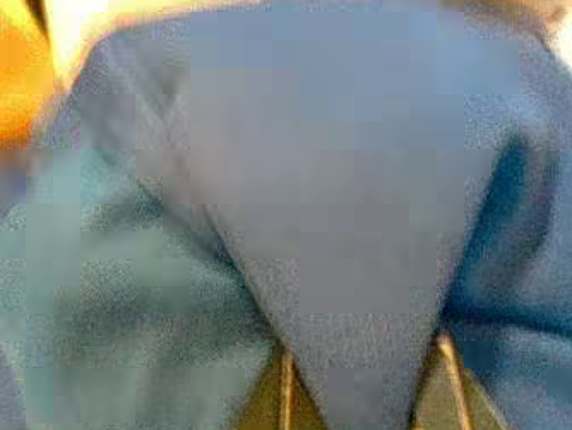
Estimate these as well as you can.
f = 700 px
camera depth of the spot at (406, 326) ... 0.090 metres
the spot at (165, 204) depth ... 0.111 metres
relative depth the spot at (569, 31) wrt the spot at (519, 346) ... 0.362 metres
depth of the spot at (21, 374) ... 0.113 metres
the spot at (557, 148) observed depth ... 0.113 metres
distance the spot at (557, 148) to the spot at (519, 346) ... 0.034 metres
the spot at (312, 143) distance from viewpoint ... 0.101 metres
